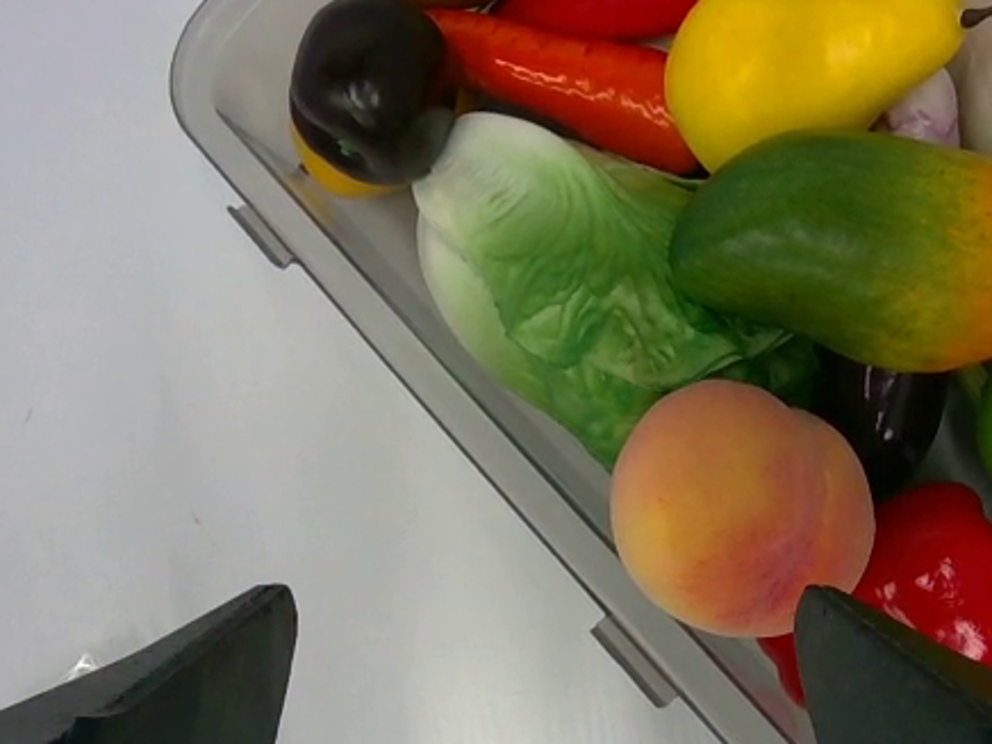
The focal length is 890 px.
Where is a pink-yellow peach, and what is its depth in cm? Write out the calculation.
Pixel: (740, 506)
Endpoints: (619, 454), (861, 575)
Apparent size = sqrt((861 - 619)**2 + (575 - 454)**2) = 271 px
Real size ~ 8.0 cm
Depth = focal length * real size / apparent size = 890 * 8.0 / 271 = 26.3 cm
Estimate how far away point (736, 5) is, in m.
0.284
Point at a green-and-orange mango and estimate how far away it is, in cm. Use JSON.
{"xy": [883, 244], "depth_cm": 24.5}
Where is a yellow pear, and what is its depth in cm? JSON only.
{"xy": [804, 51], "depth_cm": 27.8}
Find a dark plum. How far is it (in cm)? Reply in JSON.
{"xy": [367, 85], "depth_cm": 31.6}
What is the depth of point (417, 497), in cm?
41.1
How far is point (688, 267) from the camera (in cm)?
27.3
